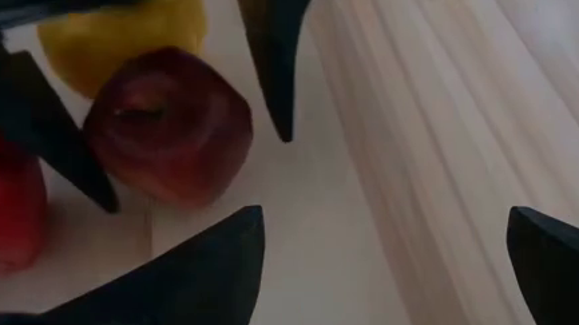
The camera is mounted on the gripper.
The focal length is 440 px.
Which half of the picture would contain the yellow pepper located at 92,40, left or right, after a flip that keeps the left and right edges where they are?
left
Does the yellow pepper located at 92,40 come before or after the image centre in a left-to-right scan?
before
